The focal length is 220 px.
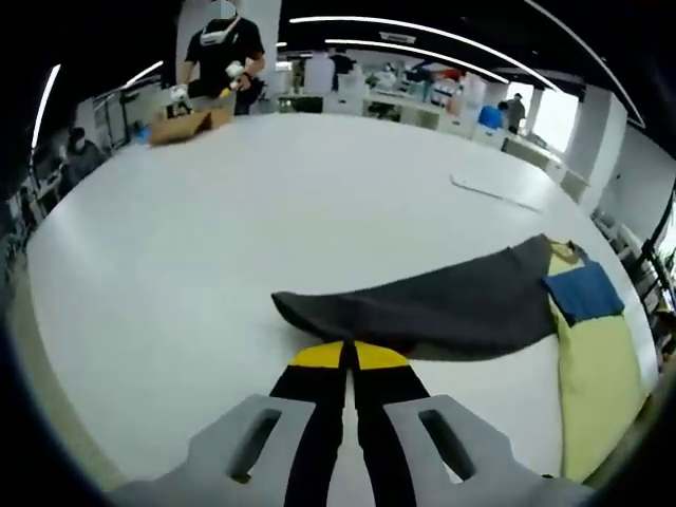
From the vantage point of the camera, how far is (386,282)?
22.6cm

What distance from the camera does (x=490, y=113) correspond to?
1.750 meters

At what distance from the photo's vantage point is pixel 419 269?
24.3 cm

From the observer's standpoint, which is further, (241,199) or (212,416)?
(241,199)

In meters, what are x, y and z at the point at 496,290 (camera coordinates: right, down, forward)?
(0.176, 0.049, 0.219)

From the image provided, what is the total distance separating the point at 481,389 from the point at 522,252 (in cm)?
24.7

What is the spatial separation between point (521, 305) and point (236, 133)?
91.7 centimetres

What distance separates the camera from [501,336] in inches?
6.83

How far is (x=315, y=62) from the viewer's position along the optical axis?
167.6 centimetres

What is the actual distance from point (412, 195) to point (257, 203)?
259mm

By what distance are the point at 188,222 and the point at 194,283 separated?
0.133 meters

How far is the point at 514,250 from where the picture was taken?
0.283 meters

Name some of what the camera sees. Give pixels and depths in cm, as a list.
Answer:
- round white table (264, 211): 30.4 cm
- grey sleeve (444, 312): 19.6 cm
- thin flat white sheet (491, 190): 45.1 cm
- cardboard box (180, 124): 59.1 cm

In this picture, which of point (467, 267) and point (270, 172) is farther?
point (270, 172)

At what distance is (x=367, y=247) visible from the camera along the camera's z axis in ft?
0.865

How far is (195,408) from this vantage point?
11.0 centimetres

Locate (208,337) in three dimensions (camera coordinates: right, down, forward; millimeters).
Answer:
(-123, 78, 160)

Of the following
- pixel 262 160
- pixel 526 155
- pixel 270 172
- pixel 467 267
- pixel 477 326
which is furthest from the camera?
pixel 526 155
